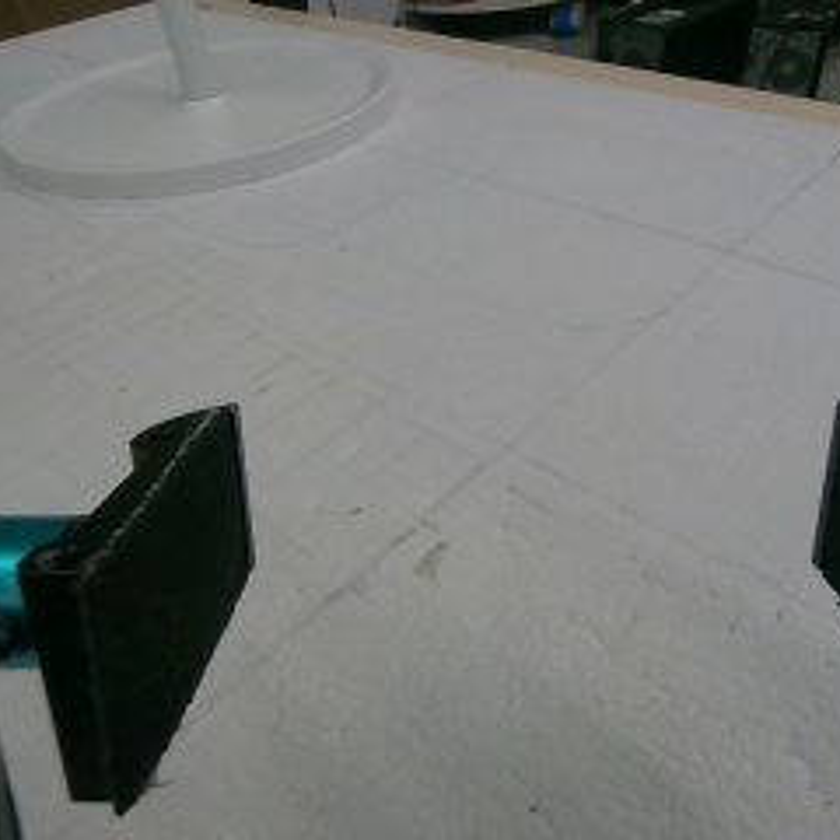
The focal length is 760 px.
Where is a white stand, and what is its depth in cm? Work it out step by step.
Pixel: (194, 120)
Opposite edges: (6, 121), (387, 66)
Size in the image = √((387 - 6)² + (121 - 66)²) = 385 px
Actual size ≈ 20.4 cm
Depth = focal length × actual size / size in the image = 760 × 20.4 / 385 = 40.3 cm
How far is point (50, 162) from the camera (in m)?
0.349
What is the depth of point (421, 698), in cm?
14.6
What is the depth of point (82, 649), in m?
0.066
